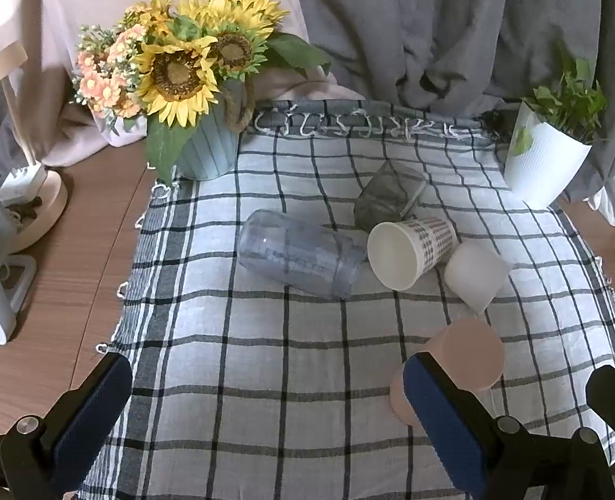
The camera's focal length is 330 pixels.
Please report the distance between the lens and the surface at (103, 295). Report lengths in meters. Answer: 0.343 meters
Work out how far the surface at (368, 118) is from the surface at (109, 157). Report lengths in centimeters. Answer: 47.9 centimeters
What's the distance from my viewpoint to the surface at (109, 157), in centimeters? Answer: 52.7 centimeters
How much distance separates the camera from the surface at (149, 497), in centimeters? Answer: 20.9 centimeters
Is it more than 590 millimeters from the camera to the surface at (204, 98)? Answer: no
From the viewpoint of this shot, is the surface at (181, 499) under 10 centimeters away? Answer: no
